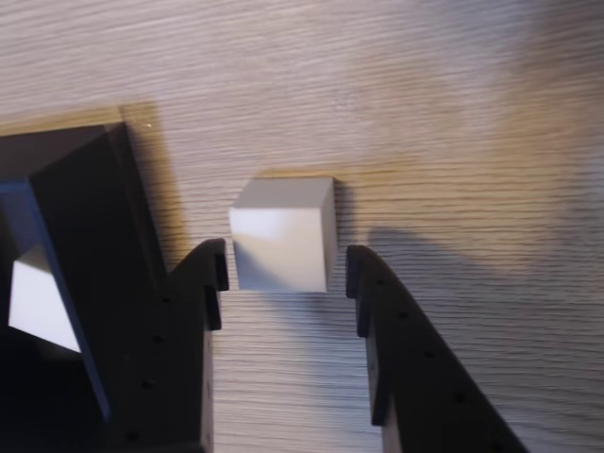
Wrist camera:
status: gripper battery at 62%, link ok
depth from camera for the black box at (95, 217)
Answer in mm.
149
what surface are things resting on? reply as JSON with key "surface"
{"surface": "wooden table"}
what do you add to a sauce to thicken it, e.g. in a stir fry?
a cornstarch slurry
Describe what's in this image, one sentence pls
A white cube sits between two black gripper fingers, with a black box holding another white piece on the left.
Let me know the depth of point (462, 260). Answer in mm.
141
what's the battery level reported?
62%
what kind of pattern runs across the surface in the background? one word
woodgrain
